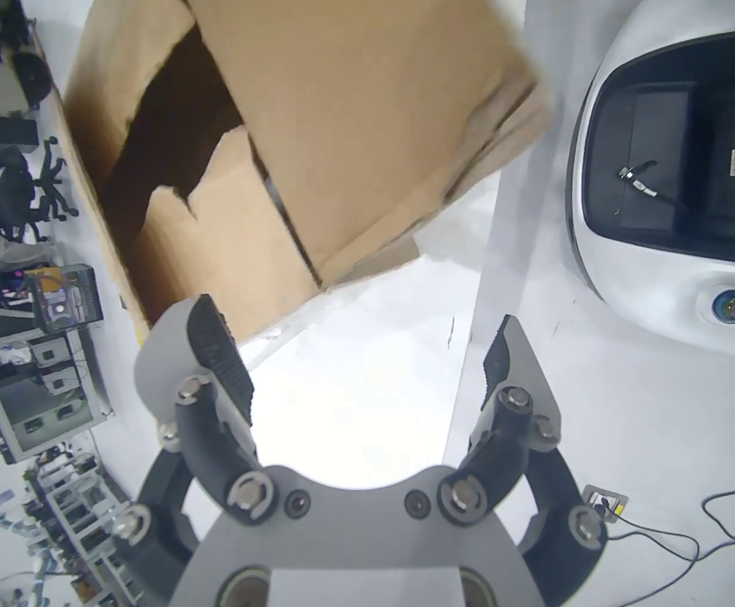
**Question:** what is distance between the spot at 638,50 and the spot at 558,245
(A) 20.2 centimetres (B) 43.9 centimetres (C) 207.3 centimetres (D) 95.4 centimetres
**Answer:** B

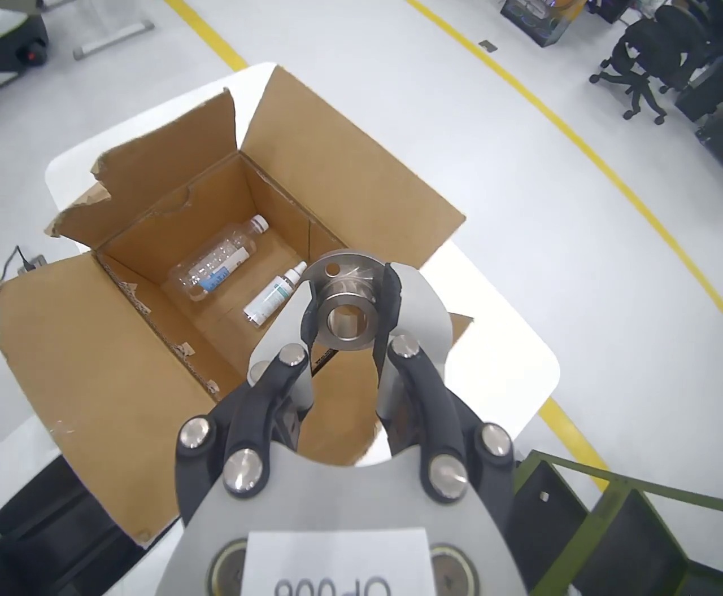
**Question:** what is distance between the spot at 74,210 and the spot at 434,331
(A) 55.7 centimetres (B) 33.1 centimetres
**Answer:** B

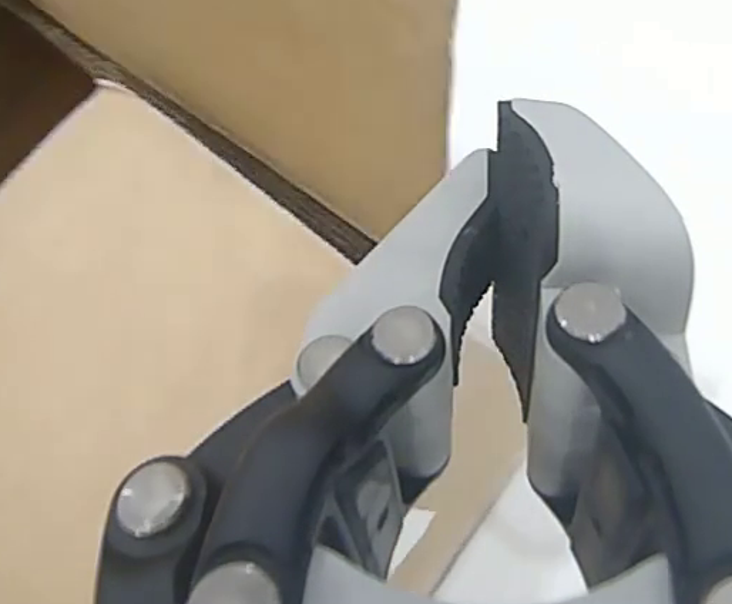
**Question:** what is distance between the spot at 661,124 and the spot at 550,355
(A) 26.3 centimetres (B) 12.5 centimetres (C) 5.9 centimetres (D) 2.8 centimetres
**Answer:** A

